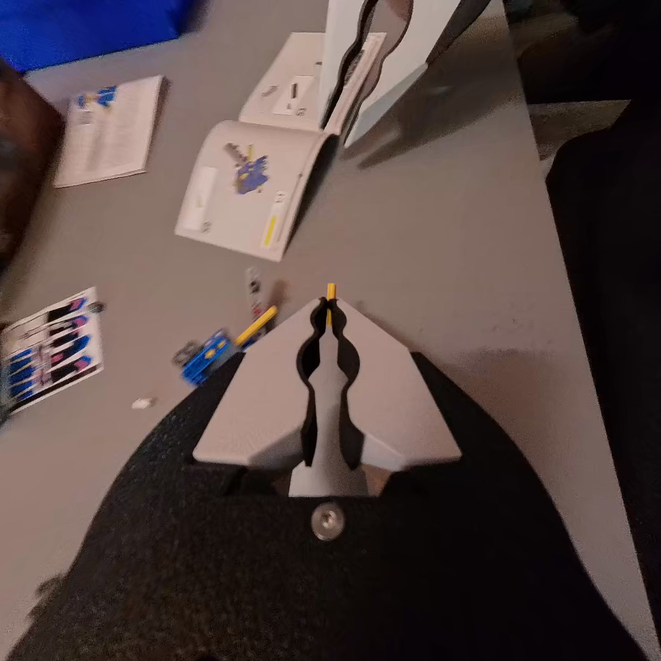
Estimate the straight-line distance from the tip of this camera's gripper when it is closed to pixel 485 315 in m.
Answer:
0.100

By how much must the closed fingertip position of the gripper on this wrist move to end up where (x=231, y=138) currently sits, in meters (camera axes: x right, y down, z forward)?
(-0.083, -0.148, 0.082)

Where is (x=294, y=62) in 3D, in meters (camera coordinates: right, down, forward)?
(-0.037, -0.272, 0.282)

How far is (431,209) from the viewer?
0.670 feet

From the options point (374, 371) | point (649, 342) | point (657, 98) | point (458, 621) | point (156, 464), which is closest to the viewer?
point (458, 621)

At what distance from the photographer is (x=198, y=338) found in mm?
203

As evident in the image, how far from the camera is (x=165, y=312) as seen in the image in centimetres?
21.6

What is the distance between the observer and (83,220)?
264 mm

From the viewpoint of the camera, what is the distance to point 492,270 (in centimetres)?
18.2

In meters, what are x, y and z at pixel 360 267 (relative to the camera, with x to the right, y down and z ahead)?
(0.022, -0.045, 0.199)

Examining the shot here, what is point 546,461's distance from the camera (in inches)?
5.70

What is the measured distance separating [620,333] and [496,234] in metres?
0.090

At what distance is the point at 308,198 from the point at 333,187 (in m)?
0.022

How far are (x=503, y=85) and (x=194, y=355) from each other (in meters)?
0.317

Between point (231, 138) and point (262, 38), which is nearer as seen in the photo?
point (231, 138)

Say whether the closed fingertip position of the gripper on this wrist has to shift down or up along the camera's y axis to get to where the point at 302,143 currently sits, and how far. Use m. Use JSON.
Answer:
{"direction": "up", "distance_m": 0.135}

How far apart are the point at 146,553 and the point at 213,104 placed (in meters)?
0.372

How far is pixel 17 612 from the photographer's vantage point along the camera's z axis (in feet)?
0.540

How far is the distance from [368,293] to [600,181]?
0.174 metres

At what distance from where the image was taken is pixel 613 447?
0.147m

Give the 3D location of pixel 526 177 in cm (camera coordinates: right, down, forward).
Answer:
(14.0, -11.0, 19.9)

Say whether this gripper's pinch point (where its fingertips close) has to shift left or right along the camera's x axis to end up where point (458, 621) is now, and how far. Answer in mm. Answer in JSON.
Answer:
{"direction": "right", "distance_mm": 18}

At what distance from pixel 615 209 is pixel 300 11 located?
1.245 ft

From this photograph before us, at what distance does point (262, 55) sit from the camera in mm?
297

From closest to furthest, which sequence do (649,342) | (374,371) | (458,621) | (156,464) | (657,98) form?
(458,621) → (156,464) → (374,371) → (649,342) → (657,98)

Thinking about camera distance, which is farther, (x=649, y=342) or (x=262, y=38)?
(x=262, y=38)

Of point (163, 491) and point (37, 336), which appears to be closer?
point (163, 491)
